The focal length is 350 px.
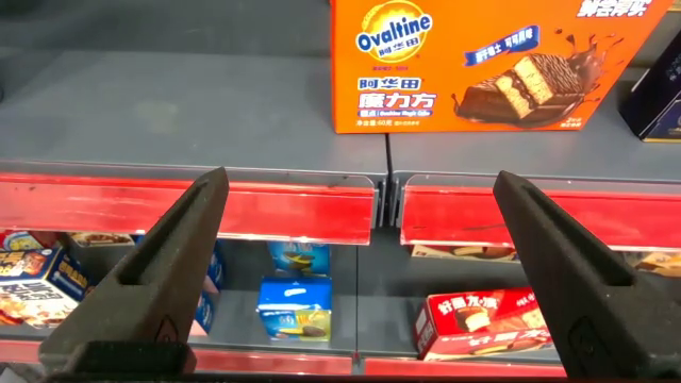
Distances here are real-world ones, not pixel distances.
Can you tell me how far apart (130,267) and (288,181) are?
165 mm

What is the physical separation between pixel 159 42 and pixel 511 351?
0.62 meters

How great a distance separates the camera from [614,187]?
23.5cm

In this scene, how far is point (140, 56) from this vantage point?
0.32 m

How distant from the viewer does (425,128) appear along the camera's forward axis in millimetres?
265

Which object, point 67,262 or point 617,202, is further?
point 67,262

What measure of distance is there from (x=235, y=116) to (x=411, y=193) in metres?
0.15

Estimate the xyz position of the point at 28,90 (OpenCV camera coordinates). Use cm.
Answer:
(-24.9, -7.9, 28.2)

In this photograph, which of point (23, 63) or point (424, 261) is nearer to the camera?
point (23, 63)

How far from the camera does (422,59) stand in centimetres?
22.1

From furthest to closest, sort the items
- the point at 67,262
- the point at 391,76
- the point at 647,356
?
1. the point at 67,262
2. the point at 391,76
3. the point at 647,356

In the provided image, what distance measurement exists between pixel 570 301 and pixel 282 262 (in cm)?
53.1

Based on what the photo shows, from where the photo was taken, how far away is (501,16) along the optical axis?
20.1 centimetres

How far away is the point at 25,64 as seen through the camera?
304mm

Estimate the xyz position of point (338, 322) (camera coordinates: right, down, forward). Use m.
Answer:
(0.002, 0.221, 0.577)

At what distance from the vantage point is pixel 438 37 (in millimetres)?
210

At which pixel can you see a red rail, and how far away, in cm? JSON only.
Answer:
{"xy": [287, 207], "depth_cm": 23.5}

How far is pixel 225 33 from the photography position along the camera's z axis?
343 millimetres
